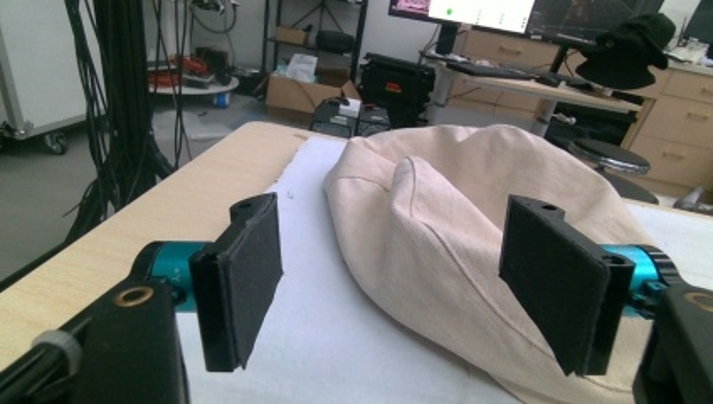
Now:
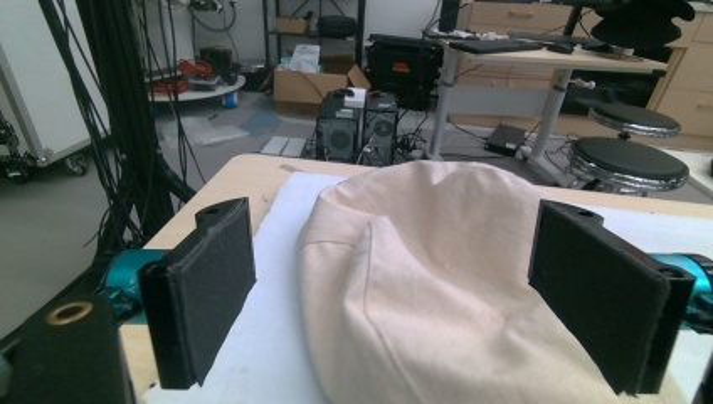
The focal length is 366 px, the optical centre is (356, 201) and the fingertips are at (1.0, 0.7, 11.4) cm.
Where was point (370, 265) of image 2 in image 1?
[416, 179]
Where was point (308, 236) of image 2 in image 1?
[340, 172]
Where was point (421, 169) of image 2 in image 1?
[443, 131]
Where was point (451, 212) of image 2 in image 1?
[474, 167]
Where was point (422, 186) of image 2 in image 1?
[446, 144]
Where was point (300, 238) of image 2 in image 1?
[328, 177]
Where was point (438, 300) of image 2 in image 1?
[473, 221]
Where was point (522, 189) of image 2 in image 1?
[544, 145]
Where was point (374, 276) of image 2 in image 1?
[419, 189]
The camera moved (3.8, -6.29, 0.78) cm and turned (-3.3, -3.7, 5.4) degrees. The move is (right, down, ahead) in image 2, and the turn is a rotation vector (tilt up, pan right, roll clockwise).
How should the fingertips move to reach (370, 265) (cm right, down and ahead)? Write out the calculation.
Match in image 1: (416, 179)
Lens distortion: small
Without the rotation = (416, 179) rotated by (3.3, 3.7, -5.4) degrees = (438, 151)
Shift in y = 151 - 265 = -114 px
Pixels from centre = 151 - 201 = -50 px
Depth = (focal length * move down - pixels from centre * move ahead) / shift = (366 * (-6.29) - (-50) * 0.78) / (-114) = (-2302.14 - (-39)) / (-114) = -2263.14 / (-114) = 19.9 cm
Right of the camera = (x - centre x) * depth / focal length = (370 - 356) * 19.9 / 366 = 0.8 cm
Down from the camera = (y - centre y) * depth / focal length = (265 - 201) * 19.9 / 366 = 3.5 cm
From the fingertips = (right, down, depth) - fingertips = (0.8, 3.5, 19.9) - (1.0, 0.7, 11.4) = (-0.2, 2.8, 8.5) cm
Between the fingers? no
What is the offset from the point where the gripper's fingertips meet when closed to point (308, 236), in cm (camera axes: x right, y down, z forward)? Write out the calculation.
Match in image 1: (340, 172)
Lens distortion: small
Without the rotation = (340, 172) rotated by (3.3, 3.7, -5.4) degrees = (360, 151)
Shift in y = 151 - 236 = -85 px
Pixels from centre = 151 - 201 = -50 px
Depth = (focal length * move down - pixels from centre * move ahead) / shift = (366 * (-6.29) - (-50) * 0.78) / (-85) = (-2302.14 - (-39)) / (-85) = -2263.14 / (-85) = 26.6 cm
Right of the camera = (x - centre x) * depth / focal length = (308 - 356) * 26.6 / 366 = -3.5 cm
Down from the camera = (y - centre y) * depth / focal length = (236 - 201) * 26.6 / 366 = 2.5 cm
From the fingertips = (right, down, depth) - fingertips = (-3.5, 2.5, 26.6) - (1.0, 0.7, 11.4) = (-4.5, 1.8, 15.2) cm
Between the fingers? no
